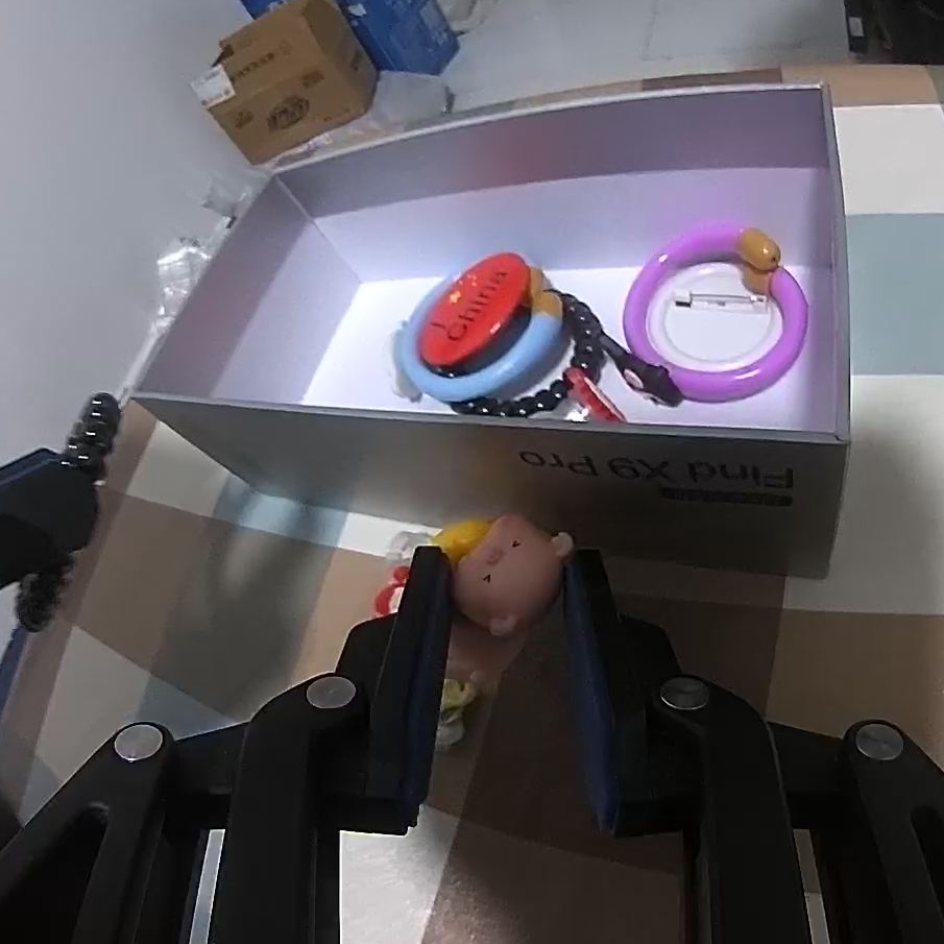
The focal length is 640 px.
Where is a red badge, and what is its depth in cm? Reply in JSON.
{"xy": [478, 306], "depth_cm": 18.7}
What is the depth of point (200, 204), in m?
1.07
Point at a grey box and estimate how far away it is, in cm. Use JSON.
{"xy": [269, 371], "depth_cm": 21.4}
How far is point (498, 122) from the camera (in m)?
0.17
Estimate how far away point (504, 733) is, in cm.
13.8
